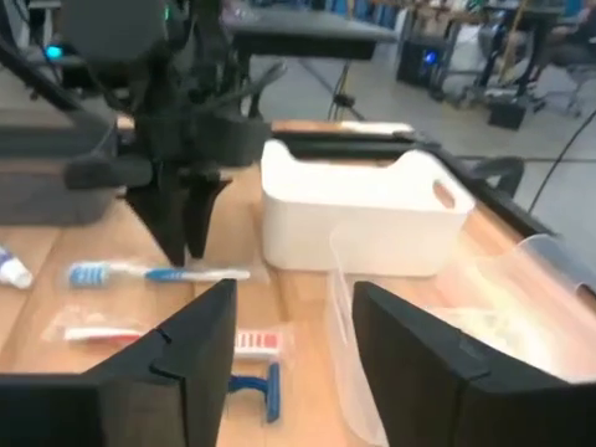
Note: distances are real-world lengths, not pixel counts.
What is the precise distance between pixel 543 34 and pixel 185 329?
14.797 ft

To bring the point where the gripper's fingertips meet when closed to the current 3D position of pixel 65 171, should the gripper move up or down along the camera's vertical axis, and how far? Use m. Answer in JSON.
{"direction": "up", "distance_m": 0.054}

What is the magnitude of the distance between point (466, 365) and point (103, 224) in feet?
1.41

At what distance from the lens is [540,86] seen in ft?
13.49

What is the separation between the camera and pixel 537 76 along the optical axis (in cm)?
383.1

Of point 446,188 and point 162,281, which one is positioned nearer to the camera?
point 162,281

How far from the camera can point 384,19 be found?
175.88 inches

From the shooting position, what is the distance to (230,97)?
31.0cm

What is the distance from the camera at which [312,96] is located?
139.86 inches

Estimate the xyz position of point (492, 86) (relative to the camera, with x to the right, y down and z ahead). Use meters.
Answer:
(1.811, -1.285, 3.934)

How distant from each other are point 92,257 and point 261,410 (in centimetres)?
22.2

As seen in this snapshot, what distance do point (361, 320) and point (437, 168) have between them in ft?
1.26

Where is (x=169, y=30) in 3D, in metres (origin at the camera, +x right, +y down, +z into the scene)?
(-0.085, -0.127, 0.260)

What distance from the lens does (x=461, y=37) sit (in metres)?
3.92

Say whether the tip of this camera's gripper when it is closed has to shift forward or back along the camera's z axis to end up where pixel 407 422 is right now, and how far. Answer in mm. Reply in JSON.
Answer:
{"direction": "back", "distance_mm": 32}

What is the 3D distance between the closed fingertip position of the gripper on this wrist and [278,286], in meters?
0.27

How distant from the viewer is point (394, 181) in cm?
48.2

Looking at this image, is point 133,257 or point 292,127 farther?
point 292,127

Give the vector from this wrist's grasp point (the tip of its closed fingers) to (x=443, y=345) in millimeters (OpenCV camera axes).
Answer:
(23, 2, -38)

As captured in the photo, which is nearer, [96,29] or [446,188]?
[96,29]

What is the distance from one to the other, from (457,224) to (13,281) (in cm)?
38.4

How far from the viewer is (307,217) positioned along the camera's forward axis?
13.94 inches

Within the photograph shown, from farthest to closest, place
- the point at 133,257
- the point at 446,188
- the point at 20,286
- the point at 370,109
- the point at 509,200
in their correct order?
the point at 370,109, the point at 509,200, the point at 446,188, the point at 133,257, the point at 20,286

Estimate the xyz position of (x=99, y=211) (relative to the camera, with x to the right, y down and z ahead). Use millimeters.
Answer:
(-218, -13, 428)

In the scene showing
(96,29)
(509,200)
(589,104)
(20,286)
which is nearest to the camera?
(96,29)

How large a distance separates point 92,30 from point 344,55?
766 millimetres

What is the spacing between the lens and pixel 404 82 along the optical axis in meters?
4.71
